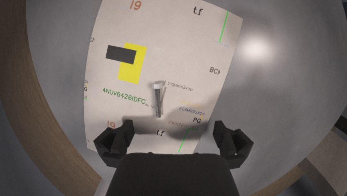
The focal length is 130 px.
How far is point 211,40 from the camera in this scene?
120 millimetres

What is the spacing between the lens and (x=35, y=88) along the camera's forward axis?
3.120 feet

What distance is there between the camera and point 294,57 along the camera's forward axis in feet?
0.427

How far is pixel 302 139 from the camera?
0.192 metres

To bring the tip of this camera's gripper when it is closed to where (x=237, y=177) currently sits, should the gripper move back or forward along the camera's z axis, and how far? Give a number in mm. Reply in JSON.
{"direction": "forward", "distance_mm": 61}

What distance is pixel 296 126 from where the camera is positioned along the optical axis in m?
0.174

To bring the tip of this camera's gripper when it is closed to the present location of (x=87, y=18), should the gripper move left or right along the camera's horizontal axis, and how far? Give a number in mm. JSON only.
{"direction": "left", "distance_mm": 112}

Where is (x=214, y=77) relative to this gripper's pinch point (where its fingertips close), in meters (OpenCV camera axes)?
(0.045, -0.060, -0.016)

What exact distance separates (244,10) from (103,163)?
33.0cm

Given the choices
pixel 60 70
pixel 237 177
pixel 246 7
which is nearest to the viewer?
pixel 246 7

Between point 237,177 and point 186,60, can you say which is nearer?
point 186,60

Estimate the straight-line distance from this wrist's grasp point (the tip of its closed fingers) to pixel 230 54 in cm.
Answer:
10.9

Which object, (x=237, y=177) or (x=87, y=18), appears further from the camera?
(x=237, y=177)

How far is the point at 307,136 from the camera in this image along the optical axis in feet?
0.623

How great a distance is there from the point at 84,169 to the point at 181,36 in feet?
7.237

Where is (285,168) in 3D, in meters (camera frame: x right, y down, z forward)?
(0.334, 0.209, 0.225)

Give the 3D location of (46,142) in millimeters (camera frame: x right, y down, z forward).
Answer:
(-2121, 744, 1244)

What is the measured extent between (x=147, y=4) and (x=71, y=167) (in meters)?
2.489

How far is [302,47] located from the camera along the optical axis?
123 millimetres

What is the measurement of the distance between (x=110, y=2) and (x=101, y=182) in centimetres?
46.6

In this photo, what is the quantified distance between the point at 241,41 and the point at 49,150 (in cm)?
275.9

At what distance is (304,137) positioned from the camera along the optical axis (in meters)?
0.190

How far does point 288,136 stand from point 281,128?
50 millimetres

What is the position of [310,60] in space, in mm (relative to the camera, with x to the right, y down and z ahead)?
(264, -73, 129)

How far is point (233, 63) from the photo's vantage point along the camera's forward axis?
0.447 ft

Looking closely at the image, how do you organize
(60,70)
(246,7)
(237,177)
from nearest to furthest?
1. (246,7)
2. (60,70)
3. (237,177)
